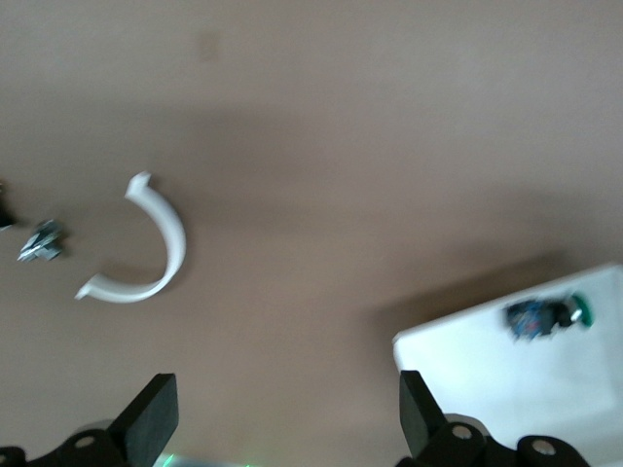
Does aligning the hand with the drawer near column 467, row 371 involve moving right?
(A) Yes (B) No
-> (A)
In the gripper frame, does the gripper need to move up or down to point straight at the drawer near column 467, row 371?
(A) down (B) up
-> (A)
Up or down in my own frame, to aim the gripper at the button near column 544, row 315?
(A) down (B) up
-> (A)
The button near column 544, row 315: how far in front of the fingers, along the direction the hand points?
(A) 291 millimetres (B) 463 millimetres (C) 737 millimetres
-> (A)
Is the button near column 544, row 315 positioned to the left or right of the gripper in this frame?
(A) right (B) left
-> (A)
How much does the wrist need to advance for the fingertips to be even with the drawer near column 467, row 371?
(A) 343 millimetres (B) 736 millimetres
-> (A)
